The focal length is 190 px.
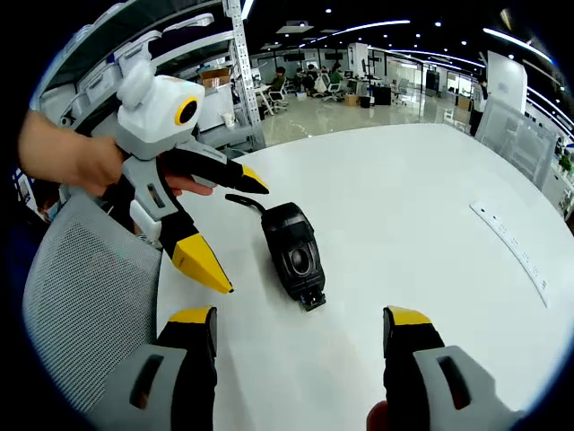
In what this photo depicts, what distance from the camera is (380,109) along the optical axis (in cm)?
349.9

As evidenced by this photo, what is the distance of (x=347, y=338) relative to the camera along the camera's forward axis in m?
0.163

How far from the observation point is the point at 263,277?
23.2 cm

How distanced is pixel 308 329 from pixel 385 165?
0.366 meters

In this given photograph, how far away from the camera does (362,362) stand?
5.57 inches

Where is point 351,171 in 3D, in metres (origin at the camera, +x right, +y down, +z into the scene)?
(0.117, -0.100, 0.374)

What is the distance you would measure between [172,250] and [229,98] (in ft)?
3.906

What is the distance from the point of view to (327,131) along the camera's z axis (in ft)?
8.998

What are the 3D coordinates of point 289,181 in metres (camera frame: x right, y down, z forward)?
(-0.010, -0.077, 0.377)

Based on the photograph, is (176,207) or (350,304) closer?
(176,207)

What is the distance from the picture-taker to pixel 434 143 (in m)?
0.467

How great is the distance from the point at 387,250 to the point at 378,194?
123mm

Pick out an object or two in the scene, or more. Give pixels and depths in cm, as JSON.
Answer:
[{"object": "tape measure", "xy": [291, 250], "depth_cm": 17.6}]

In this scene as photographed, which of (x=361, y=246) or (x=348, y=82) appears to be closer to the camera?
(x=361, y=246)

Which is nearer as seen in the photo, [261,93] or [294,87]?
[261,93]

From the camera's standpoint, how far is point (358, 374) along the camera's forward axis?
133 mm

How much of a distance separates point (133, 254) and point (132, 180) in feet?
0.711

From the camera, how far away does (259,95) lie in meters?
3.663
